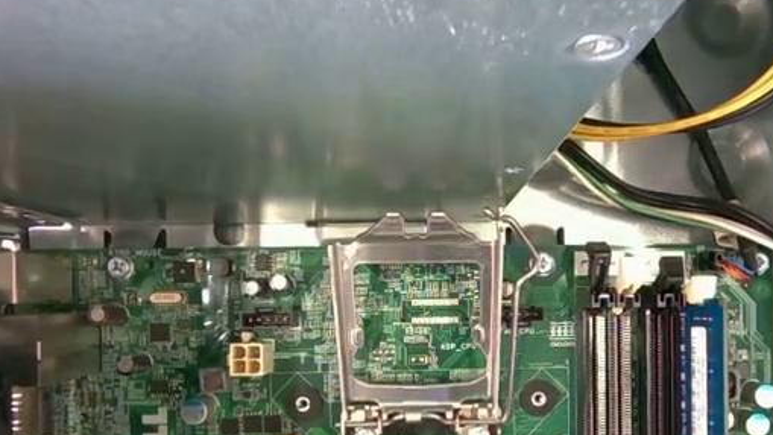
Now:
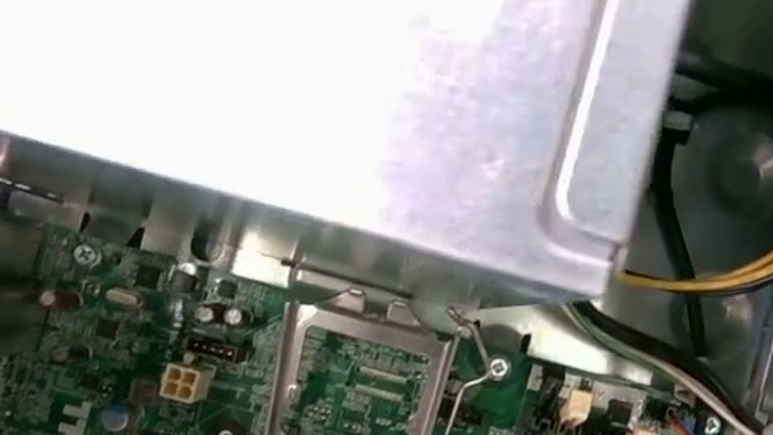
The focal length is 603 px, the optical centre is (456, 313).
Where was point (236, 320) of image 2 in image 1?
[281, 284]
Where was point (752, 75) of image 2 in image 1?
out of view
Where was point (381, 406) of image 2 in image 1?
[442, 332]
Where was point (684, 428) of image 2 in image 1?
[736, 266]
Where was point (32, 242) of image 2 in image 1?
[65, 269]
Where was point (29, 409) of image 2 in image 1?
[110, 429]
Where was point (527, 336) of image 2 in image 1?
[560, 229]
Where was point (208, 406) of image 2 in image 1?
[278, 378]
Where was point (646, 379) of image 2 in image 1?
[684, 239]
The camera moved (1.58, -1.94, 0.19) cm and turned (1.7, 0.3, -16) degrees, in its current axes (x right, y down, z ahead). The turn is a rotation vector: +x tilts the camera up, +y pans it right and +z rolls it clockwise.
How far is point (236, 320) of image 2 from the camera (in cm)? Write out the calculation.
Match in image 1: (281, 284)
Lens distortion: small
Corrected for the turn = (281, 284) rotated by (-1.7, -0.3, 16) degrees = (290, 254)
Shift in y = 254 − 320 = -66 px
Pixels from centre = 254 − 313 = -59 px
Depth = (focal length × move down − pixels from centre × move ahead) / shift = (603 × (-1.94) − (-59) × 0.19) / (-66) = (-1169.82 − (-11.21)) / (-66) = -1158.61 / (-66) = 17.6 cm
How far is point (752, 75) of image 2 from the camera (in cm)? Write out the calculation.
Match in image 1: out of view, so can't triangulate
Depth by eye ≈ 19.7 cm
